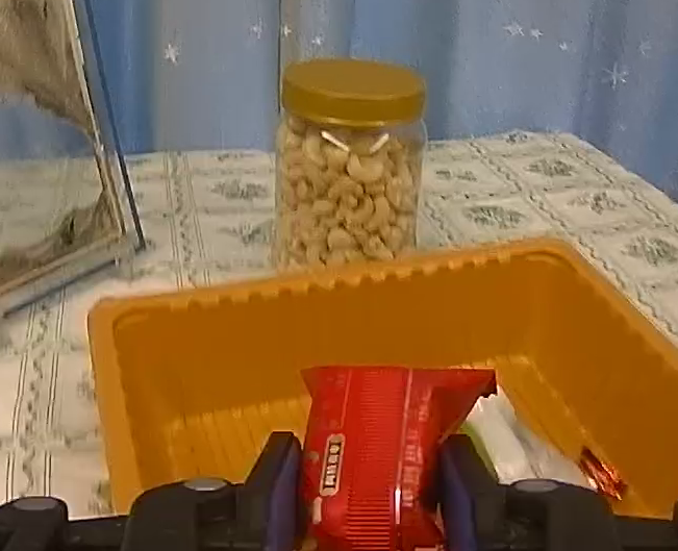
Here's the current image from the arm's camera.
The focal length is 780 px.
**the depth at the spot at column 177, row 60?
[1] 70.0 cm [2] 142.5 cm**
1

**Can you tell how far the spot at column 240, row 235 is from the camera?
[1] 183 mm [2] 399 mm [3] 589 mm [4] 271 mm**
3

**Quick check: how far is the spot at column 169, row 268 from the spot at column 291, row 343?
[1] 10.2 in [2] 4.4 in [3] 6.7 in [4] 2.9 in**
3

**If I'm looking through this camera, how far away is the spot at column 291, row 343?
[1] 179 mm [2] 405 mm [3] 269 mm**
2

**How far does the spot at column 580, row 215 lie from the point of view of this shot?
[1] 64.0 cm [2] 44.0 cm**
1

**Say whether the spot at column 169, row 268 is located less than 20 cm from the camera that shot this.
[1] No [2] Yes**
1

